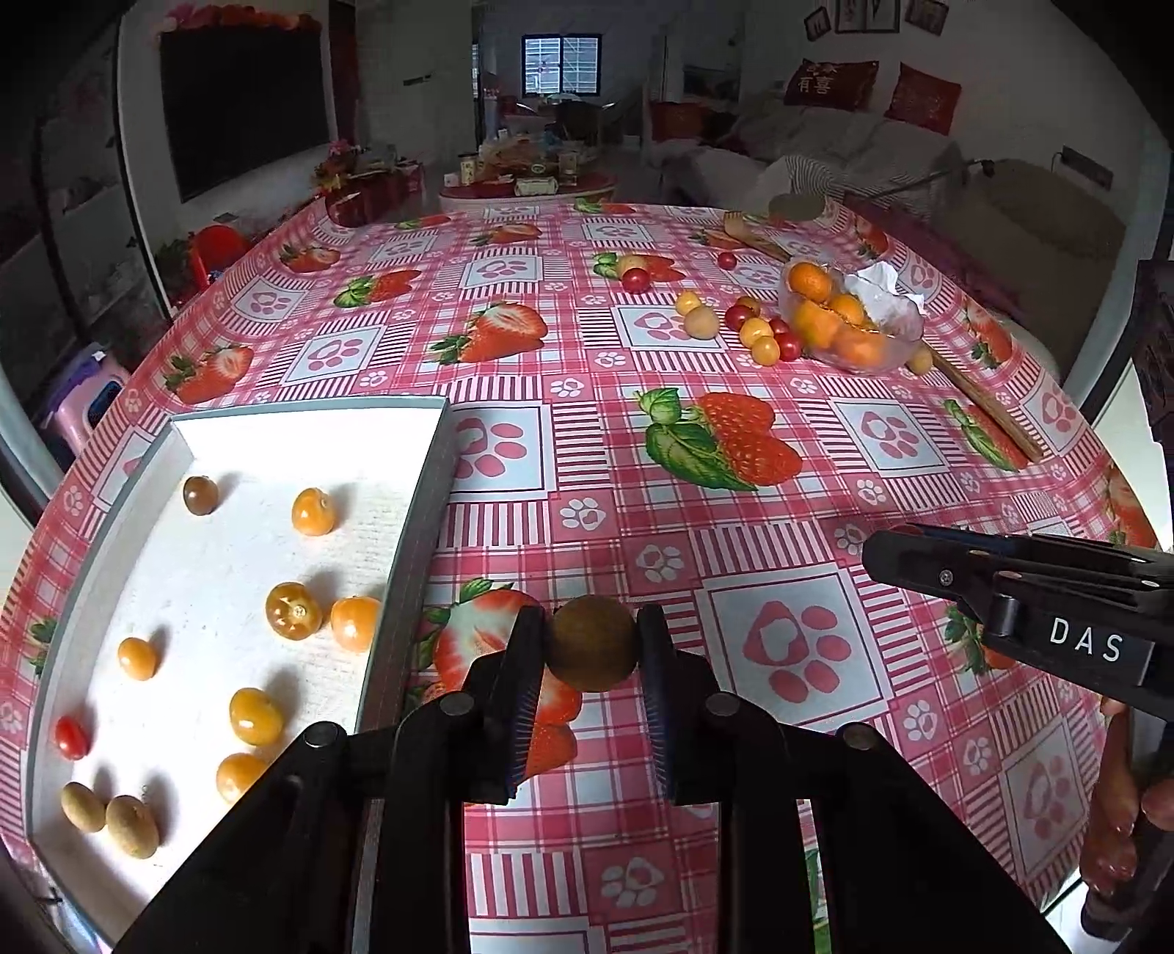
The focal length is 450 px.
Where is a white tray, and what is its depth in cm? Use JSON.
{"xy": [356, 439], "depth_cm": 20.9}
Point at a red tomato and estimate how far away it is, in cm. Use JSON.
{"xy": [789, 343], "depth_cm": 28.2}
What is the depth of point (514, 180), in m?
1.356
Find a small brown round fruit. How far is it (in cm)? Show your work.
Location: (593, 650)
Edges: (586, 691), (602, 597)
Apparent size = √((602 - 586)² + (691 - 597)²) = 95 px
Real size ≈ 2.4 cm
Depth = focal length × real size / apparent size = 450 × 2.4 / 95 = 11.4 cm
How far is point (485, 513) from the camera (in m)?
0.201
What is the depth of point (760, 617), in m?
0.170
